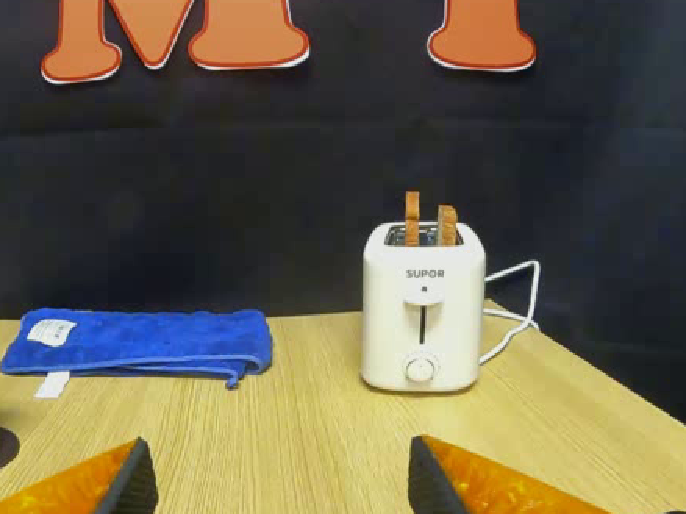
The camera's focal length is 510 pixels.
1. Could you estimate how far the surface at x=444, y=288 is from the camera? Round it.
48 centimetres
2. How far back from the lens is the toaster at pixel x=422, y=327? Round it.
50 centimetres
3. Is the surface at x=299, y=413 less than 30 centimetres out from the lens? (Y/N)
N
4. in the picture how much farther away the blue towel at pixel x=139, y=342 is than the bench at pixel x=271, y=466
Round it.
20 centimetres
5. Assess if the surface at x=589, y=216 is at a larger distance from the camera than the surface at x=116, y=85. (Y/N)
Y
